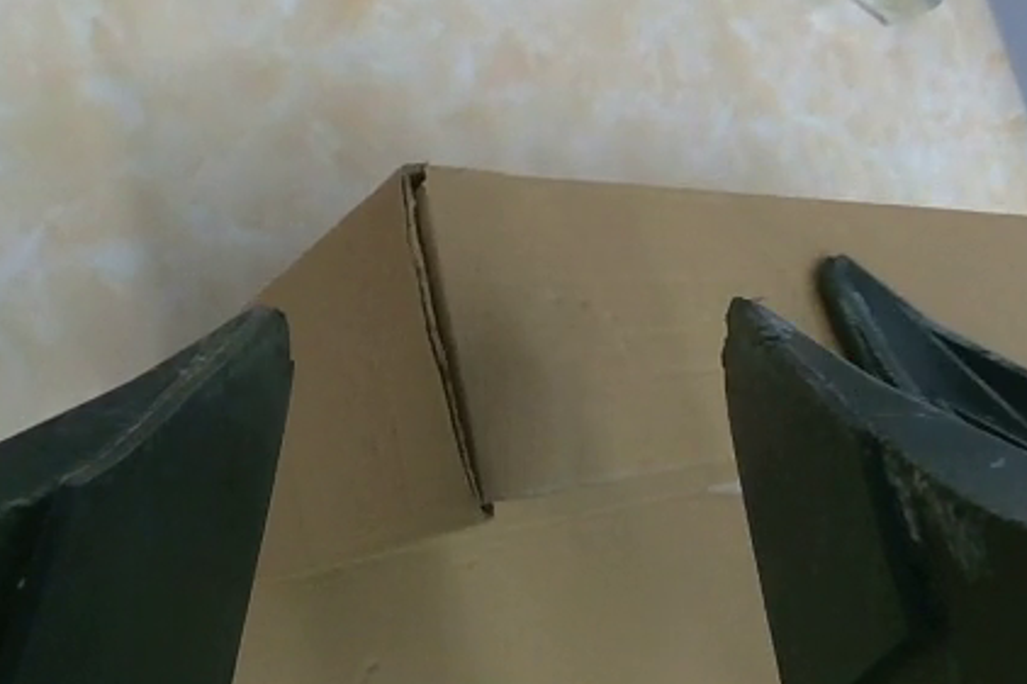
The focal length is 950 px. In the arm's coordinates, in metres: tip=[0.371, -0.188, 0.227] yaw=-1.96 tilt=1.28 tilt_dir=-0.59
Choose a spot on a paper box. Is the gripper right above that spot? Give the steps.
Paper box: pixel (509, 337)
Where the gripper would land: (423, 355)
Error right in the picture ≈ 0.014 m
Error up in the picture ≈ 0.005 m
Picture right, in the arm's axes = (cos(yaw), sin(yaw)) = (cos(-1.96), sin(-1.96)) = (-0.379, -0.925)
Picture up, in the arm's axes = (-sin(yaw), cos(yaw)) = (0.925, -0.379)
Move = error right × picture right + error up × picture up = 0.014 × (-0.379, -0.925) + 0.005 × (0.925, -0.379) = (-0.001, -0.015) m
Target = tip + move = (0.371, -0.188) + (-0.001, -0.015) = (0.370, -0.203) m
Length of the move = √((-0.001)² + (-0.015)²) = 0.015 m
Lined up (within 0.02 m)? 0.015 < 0.02, so yes
